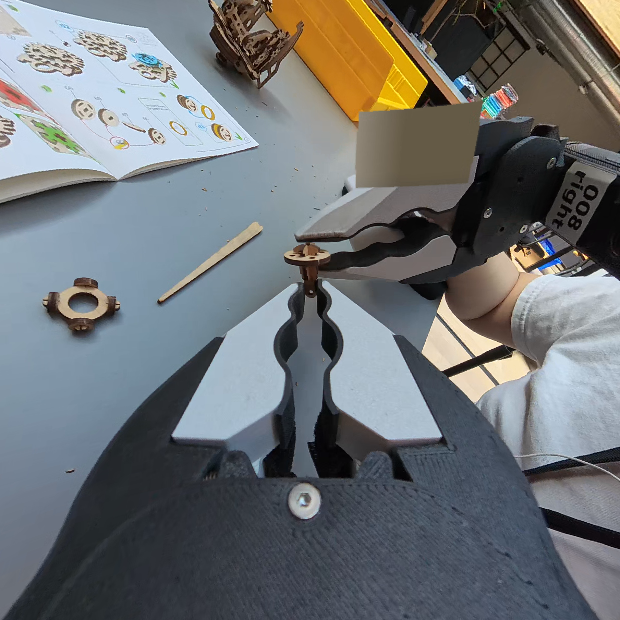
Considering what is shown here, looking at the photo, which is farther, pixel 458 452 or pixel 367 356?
pixel 367 356

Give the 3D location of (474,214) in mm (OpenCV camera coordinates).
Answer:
(100, -58, 166)

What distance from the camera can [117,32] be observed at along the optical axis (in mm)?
233

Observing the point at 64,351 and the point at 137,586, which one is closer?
the point at 137,586

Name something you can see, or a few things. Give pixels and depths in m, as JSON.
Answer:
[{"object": "open instruction booklet", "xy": [90, 97], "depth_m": 0.182}, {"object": "half-built wooden model", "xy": [251, 36], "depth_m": 0.279}, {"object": "big yellow parts bin", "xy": [343, 51], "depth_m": 0.440}, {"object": "grey table", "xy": [90, 389], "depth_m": 0.118}]

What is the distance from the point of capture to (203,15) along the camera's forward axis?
13.42 inches

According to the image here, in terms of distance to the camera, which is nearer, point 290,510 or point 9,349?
point 290,510

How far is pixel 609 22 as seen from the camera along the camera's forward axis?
444.6 cm

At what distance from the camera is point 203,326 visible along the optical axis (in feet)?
0.523

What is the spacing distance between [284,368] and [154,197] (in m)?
0.162

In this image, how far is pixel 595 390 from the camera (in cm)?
22.7

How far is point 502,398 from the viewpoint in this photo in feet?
0.931

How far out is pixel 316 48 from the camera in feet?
1.517

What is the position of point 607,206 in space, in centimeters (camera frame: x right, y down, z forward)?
(15.0, -5.2, 13.7)

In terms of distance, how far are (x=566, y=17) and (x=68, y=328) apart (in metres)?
8.054

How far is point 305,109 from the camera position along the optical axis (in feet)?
1.286

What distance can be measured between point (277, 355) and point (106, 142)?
0.616ft

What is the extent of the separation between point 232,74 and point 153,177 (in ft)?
0.727
